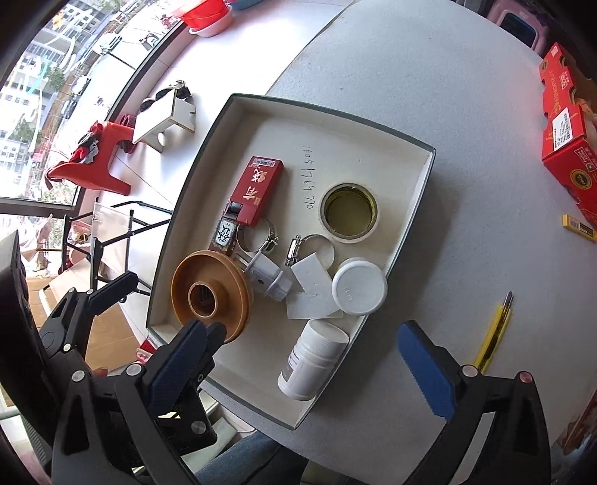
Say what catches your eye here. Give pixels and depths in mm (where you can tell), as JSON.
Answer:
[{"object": "white pill bottle", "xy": [312, 360], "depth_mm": 166}, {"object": "yellow utility knife", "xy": [494, 330]}]

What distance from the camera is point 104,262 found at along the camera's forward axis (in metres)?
0.722

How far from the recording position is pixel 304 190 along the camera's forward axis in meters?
0.200

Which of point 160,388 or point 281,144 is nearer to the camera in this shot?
point 160,388

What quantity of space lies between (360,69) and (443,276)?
23.5cm

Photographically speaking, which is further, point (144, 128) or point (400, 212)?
point (144, 128)

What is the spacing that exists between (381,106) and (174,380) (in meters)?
0.265

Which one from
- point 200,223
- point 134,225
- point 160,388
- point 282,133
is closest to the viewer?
point 160,388

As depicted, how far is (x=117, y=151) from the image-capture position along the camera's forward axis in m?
1.081

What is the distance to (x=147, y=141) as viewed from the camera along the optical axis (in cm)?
82.2

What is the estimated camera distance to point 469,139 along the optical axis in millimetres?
163

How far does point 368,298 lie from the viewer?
0.132 metres

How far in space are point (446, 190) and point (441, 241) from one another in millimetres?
48

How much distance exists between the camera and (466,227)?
0.169 meters

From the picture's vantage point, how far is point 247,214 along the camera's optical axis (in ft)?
0.619

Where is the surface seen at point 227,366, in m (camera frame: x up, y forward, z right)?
(-0.126, 0.229, -0.083)

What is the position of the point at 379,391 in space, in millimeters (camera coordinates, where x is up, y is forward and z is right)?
(-136, 190, 78)

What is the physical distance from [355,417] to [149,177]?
1.269 m
